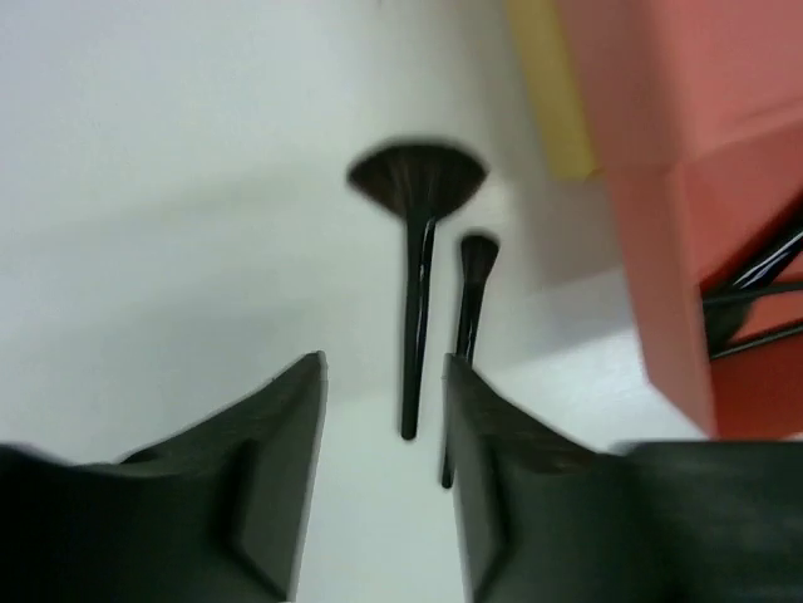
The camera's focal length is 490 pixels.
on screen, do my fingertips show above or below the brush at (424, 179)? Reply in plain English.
In the shot, the fingertips are below the brush at (424, 179).

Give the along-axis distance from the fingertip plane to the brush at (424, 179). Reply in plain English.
The fingertips would come level with the brush at (424, 179) after a forward move of 16.0 cm.

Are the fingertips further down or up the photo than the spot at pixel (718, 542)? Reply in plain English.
The fingertips are further up in the photo.

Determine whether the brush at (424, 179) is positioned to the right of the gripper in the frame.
yes

